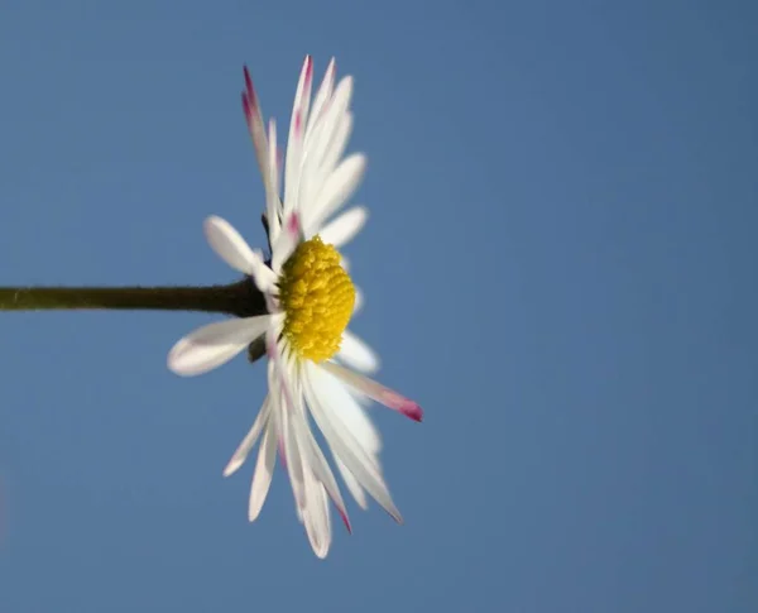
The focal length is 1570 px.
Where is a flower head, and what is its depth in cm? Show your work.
Location: (305, 315)
Endpoints: (305, 61), (316, 554)
Apparent span = sqrt((316 - 305)^2 + (554 - 61)^2) = 493 px
Real span ≈ 2.3 cm
Distance from the camera = focal length * real span / apparent span = 1570 * 2.3 / 493 = 7.3 cm
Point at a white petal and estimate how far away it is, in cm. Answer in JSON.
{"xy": [297, 135], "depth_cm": 7.1}
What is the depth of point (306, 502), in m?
0.069
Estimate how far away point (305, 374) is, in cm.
7.7
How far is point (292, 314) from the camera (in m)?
0.073
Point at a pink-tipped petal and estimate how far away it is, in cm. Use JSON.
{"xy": [375, 391], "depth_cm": 7.5}
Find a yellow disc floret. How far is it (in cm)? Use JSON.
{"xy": [315, 300], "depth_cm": 7.3}
